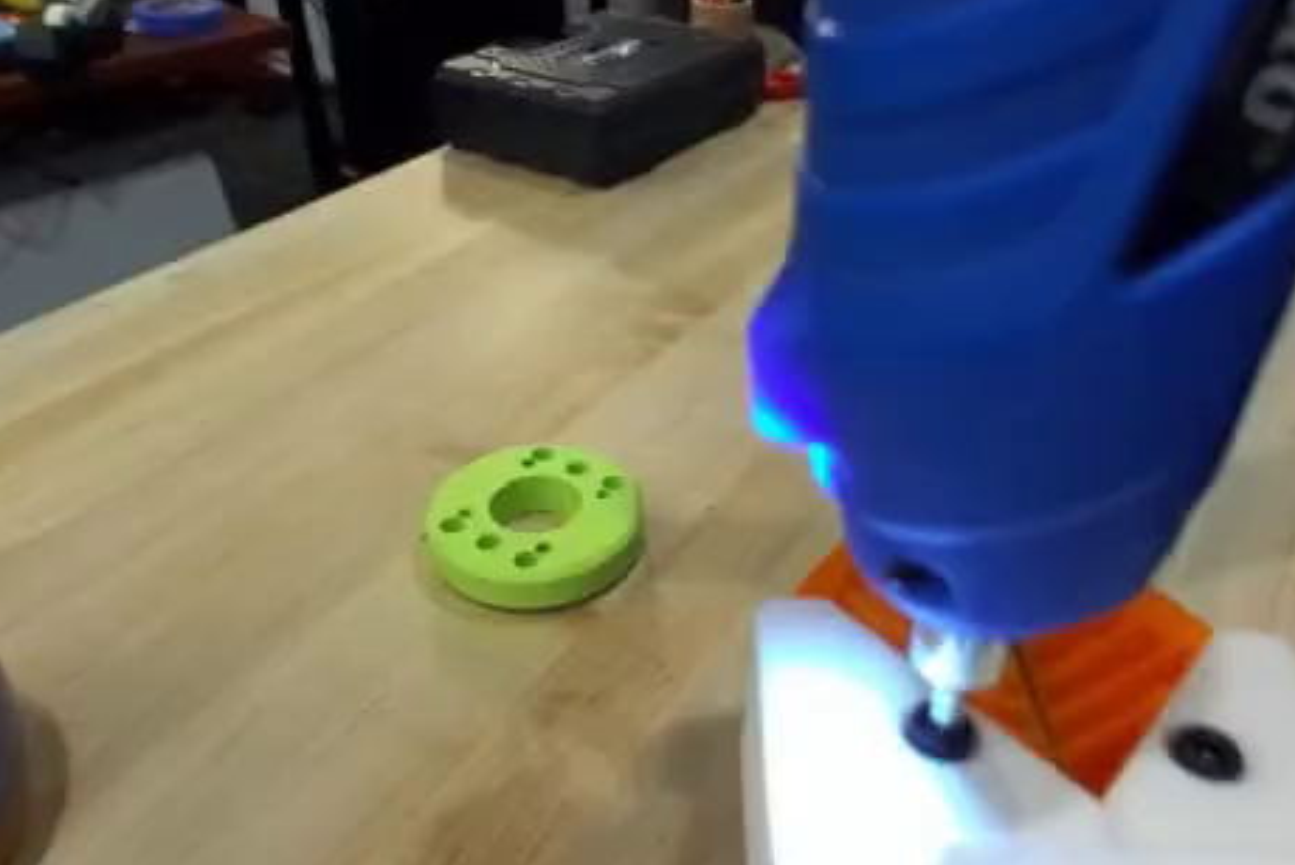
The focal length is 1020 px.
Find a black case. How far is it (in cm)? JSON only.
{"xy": [584, 108], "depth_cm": 70.8}
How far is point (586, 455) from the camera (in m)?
0.449
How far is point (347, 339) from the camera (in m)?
0.565
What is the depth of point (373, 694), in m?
0.367
